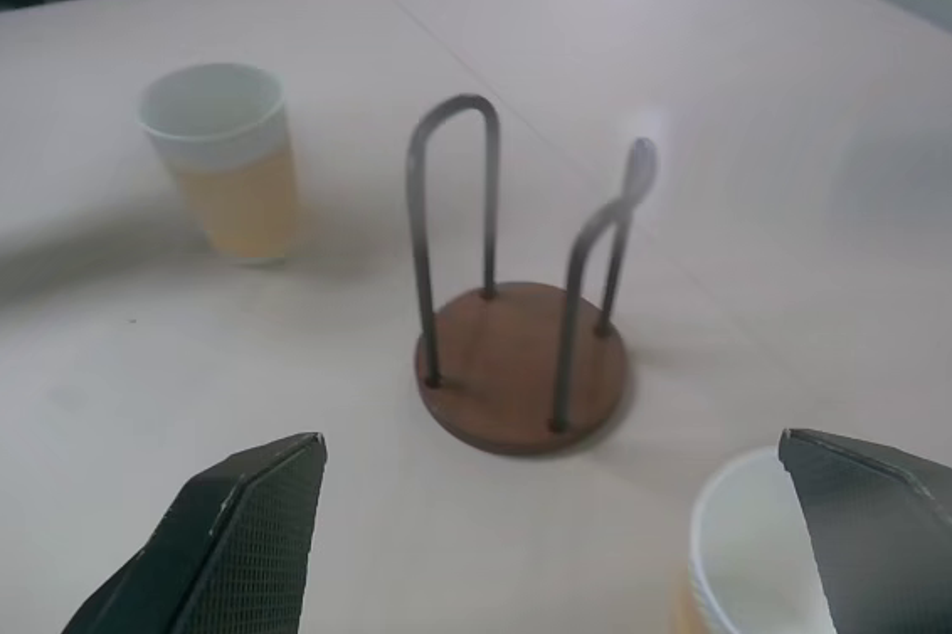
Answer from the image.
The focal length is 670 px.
length the cup located at column 248, row 194 please
In meters, please. Format: JSON -> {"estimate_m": 0.101}
Would you say the cup located at column 248, row 194 is wider than 0.027 m? Format: JSON -> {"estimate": true}
i need the depth for the cup located at column 248, row 194
In meters, please. Format: JSON -> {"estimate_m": 0.345}
Let me know the depth of the holder. In meters, please. Format: JSON -> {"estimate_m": 0.325}
